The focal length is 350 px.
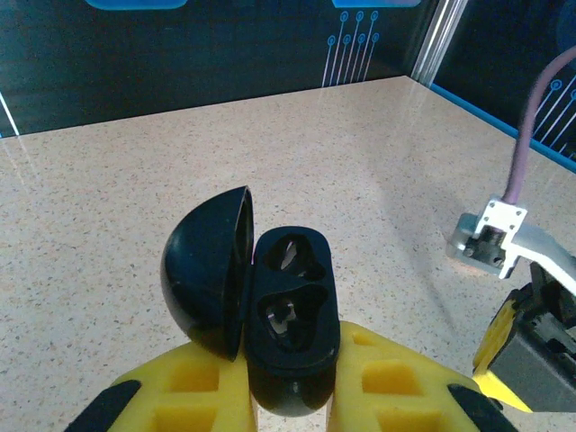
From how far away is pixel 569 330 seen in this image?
193 mm

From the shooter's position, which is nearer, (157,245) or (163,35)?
(157,245)

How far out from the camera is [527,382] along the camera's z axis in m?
0.218

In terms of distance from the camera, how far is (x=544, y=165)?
0.579 metres

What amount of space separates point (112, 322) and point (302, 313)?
0.262m

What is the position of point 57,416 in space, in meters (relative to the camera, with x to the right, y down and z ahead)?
(-0.157, 0.136, 0.236)

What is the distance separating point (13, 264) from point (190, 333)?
0.340 metres

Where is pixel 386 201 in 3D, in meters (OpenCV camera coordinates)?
(0.127, -0.019, 0.452)

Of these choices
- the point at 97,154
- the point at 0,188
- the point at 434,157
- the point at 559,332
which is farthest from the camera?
the point at 434,157

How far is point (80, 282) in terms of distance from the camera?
0.310 metres

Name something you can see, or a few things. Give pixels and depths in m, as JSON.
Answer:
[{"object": "open charging case", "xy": [292, 307], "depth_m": 0.082}]

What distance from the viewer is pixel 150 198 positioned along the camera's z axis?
1.306 feet

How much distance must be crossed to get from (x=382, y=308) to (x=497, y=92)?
0.597 m

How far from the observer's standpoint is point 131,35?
1.479 feet

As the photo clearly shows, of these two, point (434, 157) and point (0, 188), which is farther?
point (434, 157)

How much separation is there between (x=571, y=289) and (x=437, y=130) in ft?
1.560

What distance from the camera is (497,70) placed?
68.7cm

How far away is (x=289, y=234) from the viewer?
3.86 inches
